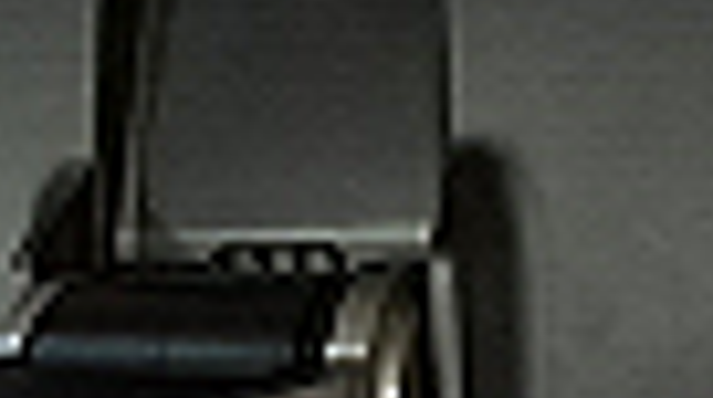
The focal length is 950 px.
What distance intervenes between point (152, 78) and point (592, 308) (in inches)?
10.62

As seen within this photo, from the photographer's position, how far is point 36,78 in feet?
1.70

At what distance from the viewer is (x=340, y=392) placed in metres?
0.34

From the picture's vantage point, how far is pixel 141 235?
0.52 m

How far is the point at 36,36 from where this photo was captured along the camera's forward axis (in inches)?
20.39

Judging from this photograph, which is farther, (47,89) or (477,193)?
(47,89)

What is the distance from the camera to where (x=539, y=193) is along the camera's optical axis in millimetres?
410

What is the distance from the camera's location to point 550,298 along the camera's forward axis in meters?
0.40

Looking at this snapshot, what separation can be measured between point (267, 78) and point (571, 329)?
0.21 metres

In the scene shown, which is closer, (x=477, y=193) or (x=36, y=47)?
(x=477, y=193)

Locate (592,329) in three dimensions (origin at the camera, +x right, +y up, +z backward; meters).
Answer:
(0.099, -0.054, -0.401)

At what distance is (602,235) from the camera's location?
0.40m

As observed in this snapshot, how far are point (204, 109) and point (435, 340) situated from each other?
0.20 meters

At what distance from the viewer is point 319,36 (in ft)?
1.61

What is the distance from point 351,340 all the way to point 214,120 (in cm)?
20.2

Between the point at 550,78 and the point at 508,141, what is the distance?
0.03 m

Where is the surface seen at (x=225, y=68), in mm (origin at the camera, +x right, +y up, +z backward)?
(-70, 71, -509)

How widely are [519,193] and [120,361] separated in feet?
0.58

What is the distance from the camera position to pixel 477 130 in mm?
420

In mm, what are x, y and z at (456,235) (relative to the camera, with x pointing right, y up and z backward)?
(43, -15, -410)
